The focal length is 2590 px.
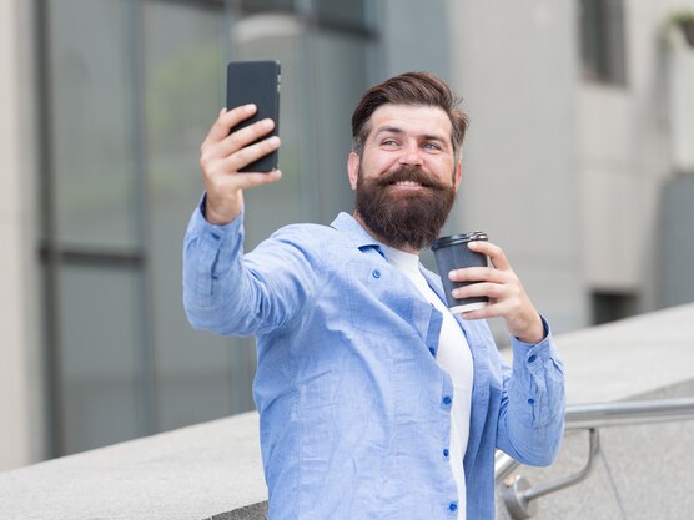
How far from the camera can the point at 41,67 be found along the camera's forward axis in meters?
19.6

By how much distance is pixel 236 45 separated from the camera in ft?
73.8

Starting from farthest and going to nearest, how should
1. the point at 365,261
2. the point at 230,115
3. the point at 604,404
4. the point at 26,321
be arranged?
1. the point at 26,321
2. the point at 604,404
3. the point at 365,261
4. the point at 230,115

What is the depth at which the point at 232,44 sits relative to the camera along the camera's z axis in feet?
73.7

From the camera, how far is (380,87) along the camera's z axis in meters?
5.46

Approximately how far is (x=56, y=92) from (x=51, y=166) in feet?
2.05

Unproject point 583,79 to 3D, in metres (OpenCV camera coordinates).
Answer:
(2.81, -2.15, 30.69)

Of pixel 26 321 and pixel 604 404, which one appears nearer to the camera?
pixel 604 404

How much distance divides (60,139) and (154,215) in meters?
1.53

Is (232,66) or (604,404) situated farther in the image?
(604,404)

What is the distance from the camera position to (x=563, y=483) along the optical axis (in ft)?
24.9

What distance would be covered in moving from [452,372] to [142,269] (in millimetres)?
15646

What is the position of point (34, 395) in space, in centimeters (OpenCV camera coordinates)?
(-232, 101, 1918)

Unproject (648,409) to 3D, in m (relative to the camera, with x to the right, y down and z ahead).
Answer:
(0.85, 0.42, 7.30)

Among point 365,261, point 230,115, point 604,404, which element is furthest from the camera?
point 604,404

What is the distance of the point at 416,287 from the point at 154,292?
619 inches

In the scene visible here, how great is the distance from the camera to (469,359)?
5.45m

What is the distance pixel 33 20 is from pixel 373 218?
14.6 meters

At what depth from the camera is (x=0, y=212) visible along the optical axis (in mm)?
18035

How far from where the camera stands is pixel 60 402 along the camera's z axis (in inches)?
766

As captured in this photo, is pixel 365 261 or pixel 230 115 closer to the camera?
pixel 230 115

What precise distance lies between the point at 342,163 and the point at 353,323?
64.2ft

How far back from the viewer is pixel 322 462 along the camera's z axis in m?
4.83
